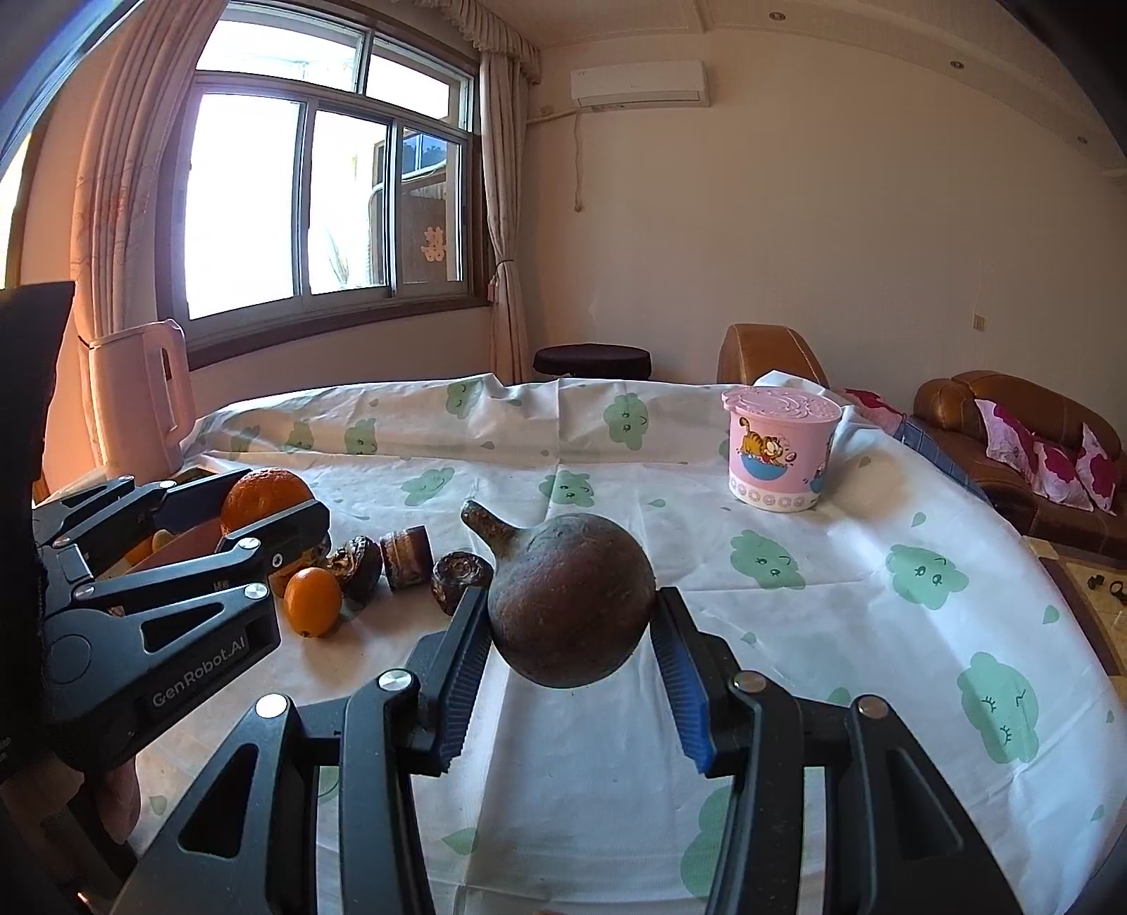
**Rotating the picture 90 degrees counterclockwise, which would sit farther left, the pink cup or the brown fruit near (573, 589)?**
The pink cup

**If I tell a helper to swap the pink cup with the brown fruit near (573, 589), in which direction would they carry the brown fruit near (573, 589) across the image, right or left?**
Right

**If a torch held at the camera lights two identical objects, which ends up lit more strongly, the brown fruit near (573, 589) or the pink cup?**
The brown fruit

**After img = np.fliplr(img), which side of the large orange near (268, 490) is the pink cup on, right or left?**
Left

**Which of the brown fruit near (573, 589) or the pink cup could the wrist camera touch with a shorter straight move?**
The brown fruit

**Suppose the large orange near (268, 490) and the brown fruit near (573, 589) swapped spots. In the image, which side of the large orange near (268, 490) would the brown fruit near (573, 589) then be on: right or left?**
Left

